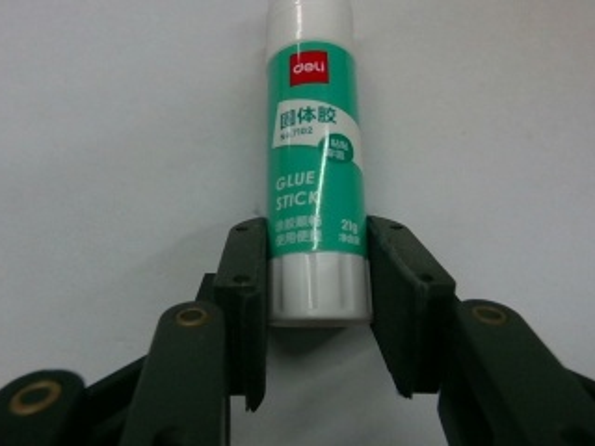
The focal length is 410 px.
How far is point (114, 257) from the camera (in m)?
0.114
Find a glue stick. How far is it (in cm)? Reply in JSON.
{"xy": [318, 290], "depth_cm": 7.7}
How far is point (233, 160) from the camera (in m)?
0.124
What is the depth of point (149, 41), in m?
0.138
